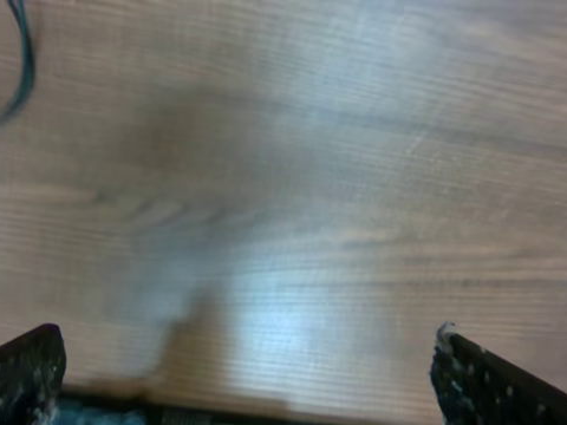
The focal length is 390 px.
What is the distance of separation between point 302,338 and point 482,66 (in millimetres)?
263

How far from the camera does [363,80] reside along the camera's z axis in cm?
28.5

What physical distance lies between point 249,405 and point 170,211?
0.673 feet

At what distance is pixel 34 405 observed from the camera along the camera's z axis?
8.0 centimetres

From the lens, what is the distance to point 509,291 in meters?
0.350

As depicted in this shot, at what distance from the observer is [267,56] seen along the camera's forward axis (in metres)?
0.276

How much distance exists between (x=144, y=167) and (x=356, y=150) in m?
0.166

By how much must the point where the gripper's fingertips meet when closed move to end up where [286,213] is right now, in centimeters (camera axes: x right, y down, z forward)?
(1.0, -3.3, 22.0)

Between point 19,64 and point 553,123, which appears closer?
point 19,64

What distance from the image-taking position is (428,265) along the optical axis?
0.337 meters

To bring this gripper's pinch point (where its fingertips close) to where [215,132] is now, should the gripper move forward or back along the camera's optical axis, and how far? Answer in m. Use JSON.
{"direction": "forward", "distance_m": 0.196}

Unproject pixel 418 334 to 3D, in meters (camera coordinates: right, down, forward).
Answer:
(0.123, 0.112, 0.359)

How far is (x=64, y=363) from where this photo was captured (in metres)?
0.091

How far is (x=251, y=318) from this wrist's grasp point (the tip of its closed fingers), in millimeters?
258

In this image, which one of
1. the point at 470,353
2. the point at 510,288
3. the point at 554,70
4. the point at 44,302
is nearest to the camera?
the point at 470,353

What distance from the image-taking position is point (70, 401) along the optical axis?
1.130ft

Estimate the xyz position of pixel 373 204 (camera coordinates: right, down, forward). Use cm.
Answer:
(7.2, -0.6, 31.7)

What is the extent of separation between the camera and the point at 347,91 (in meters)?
0.287

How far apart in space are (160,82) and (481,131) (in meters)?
0.245

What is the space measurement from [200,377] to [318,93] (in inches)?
10.96

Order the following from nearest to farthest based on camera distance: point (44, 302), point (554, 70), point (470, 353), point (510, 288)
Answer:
1. point (470, 353)
2. point (554, 70)
3. point (44, 302)
4. point (510, 288)

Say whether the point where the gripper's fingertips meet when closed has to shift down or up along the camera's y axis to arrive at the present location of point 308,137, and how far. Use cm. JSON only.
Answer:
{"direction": "up", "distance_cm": 9.1}

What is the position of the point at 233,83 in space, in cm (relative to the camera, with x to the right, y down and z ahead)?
(-3.7, -9.5, 28.0)

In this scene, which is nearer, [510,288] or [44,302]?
[44,302]

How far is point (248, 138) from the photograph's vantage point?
0.964ft

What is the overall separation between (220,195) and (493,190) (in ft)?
0.717

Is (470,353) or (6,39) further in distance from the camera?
(6,39)
